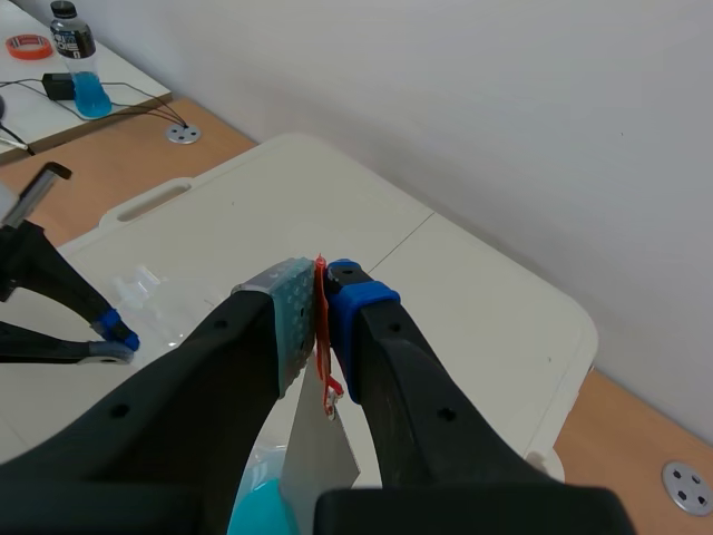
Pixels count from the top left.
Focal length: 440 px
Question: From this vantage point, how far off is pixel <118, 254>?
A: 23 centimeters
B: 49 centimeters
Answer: B

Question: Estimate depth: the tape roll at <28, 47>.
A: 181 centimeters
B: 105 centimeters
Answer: B

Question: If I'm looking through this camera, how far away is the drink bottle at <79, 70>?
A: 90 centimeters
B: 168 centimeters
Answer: A

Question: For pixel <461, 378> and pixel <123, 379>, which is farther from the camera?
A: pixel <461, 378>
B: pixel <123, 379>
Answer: A

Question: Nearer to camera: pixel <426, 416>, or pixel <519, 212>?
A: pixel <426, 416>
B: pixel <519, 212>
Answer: A

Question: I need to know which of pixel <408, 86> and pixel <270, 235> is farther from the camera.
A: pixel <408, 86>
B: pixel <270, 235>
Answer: A

